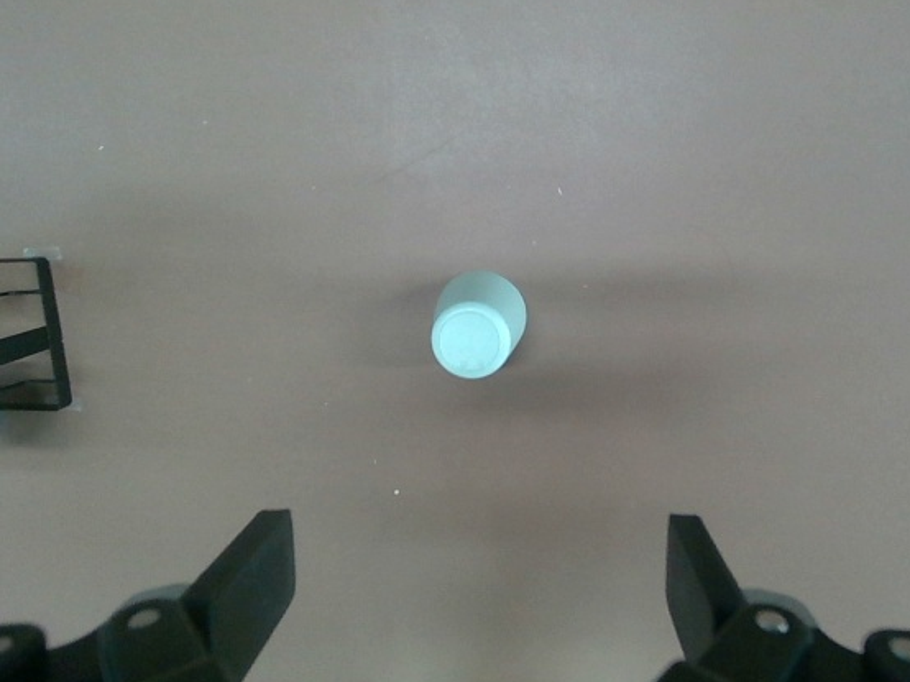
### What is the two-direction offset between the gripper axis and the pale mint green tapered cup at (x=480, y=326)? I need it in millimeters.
Move 21 millimetres to the left and 8 millimetres up.

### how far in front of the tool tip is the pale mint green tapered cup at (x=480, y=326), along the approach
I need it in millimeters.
Approx. 282 millimetres.

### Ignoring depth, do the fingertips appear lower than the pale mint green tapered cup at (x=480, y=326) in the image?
Yes.

